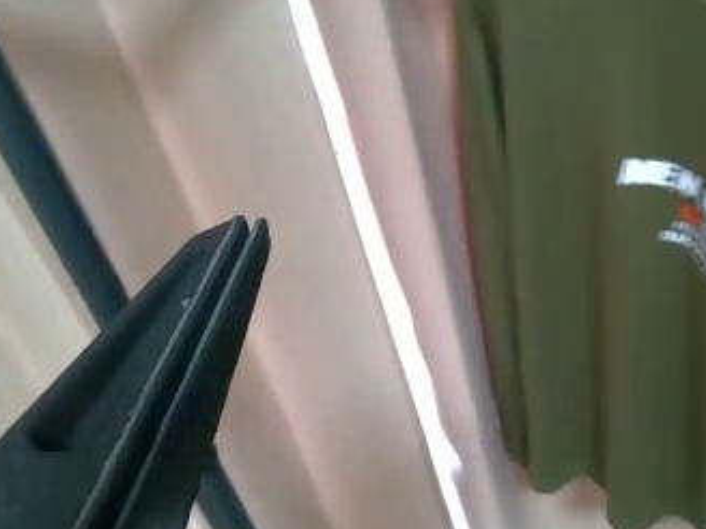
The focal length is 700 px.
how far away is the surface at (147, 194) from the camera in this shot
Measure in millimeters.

553 millimeters

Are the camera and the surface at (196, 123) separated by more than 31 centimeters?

yes

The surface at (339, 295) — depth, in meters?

0.601 meters

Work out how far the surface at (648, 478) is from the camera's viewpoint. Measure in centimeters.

60.9 centimeters

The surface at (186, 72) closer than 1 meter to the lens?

yes

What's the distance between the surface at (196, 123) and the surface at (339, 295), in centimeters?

17.9 centimeters

